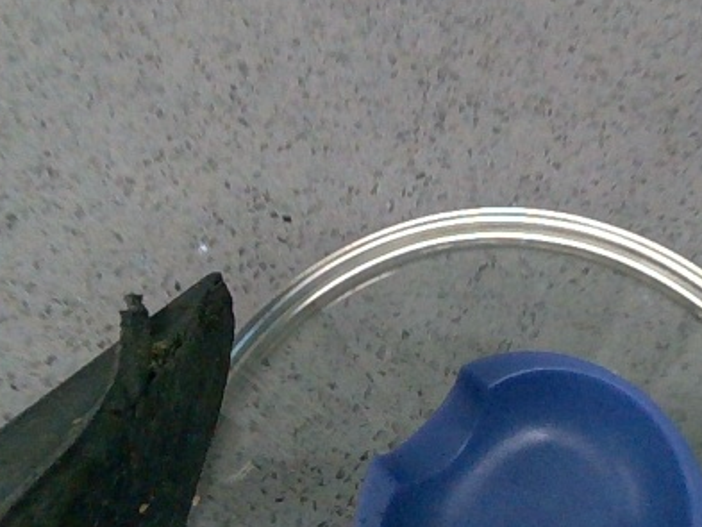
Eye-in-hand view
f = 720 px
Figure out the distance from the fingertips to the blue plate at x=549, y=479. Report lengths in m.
The gap is 0.041 m.
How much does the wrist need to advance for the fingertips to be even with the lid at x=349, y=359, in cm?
Looks like 5.4 cm.
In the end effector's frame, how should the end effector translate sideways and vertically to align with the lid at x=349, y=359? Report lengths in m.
You'd move 0.038 m left and 0.064 m down.
